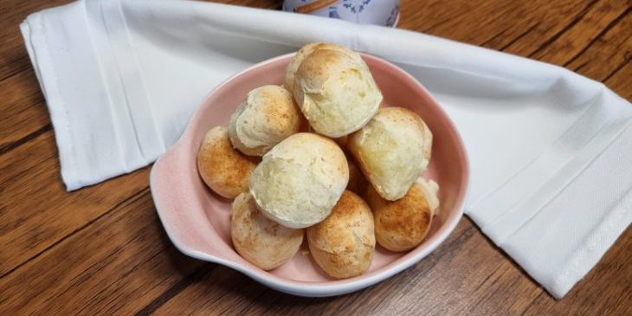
(1) Tell me the distance from the viewpoint to the pale bread roll @ (299, 180).
Solution: In this image, the depth of the pale bread roll @ (299, 180) is roughly 398 mm.
(2) Tell me the distance from the viewpoint to the pink ceramic bowl.
Solution: In this image, the depth of the pink ceramic bowl is roughly 449 mm.
(3) Tell me the distance from the viewpoint to pixel (500, 187).
Solution: In this image, the depth of pixel (500, 187) is roughly 495 mm.
(4) Tell me the distance from the viewpoint to pixel (376, 16).
Solution: In this image, the depth of pixel (376, 16) is roughly 549 mm.
(5) Tell me the distance from the viewpoint to pixel (225, 39).
Solution: In this image, the depth of pixel (225, 39) is roughly 547 mm.
(6) Tell me the distance from the viewpoint to pixel (221, 119).
Solution: In this image, the depth of pixel (221, 119) is roughly 491 mm.
(7) How much is the distance from the pink ceramic bowl @ (300, 273) to the pale bread roll @ (299, 180)?
Solution: The pink ceramic bowl @ (300, 273) and the pale bread roll @ (299, 180) are 75 mm apart.
(8) dist pixel (500, 187) to pixel (376, 16)?
Solution: The distance separating pixel (500, 187) and pixel (376, 16) is roughly 151 mm.
